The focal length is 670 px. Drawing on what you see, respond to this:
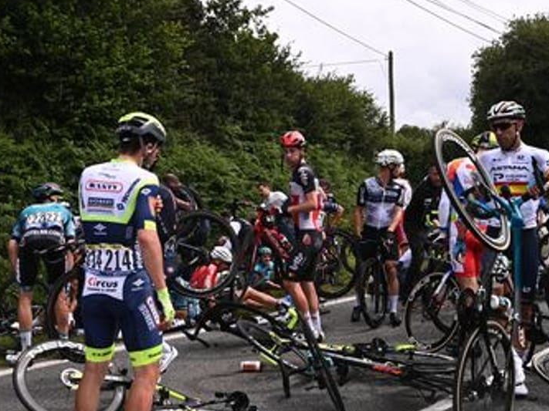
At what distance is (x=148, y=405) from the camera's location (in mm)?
3891

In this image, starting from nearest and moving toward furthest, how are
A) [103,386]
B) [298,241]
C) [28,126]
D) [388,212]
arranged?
[103,386], [298,241], [388,212], [28,126]

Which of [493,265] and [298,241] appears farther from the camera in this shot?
[298,241]

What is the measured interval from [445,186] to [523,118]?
5.89ft

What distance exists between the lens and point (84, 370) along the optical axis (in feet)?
13.2

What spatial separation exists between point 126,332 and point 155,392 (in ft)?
2.91

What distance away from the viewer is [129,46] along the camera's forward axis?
16.4 m

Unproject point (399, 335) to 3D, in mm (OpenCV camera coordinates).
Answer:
(1454, 1506, 7633)

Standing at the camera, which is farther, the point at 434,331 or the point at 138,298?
the point at 434,331

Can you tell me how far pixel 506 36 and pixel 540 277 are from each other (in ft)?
142

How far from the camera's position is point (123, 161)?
159 inches

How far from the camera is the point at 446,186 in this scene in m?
4.05

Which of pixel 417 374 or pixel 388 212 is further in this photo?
pixel 388 212

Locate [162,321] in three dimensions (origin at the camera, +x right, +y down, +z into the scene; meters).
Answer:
(-0.67, 0.71, 4.07)

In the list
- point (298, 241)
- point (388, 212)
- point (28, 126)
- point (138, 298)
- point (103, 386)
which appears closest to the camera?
point (138, 298)

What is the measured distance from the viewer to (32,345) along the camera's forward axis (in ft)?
24.4

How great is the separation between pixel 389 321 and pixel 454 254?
3.12 meters

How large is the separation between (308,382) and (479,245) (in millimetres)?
1858

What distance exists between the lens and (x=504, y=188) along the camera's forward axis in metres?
5.36

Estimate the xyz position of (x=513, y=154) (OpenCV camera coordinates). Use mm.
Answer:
(1978, -422, 5430)

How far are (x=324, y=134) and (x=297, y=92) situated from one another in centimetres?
194

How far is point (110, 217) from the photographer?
3.90 m

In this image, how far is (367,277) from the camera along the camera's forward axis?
27.4 ft
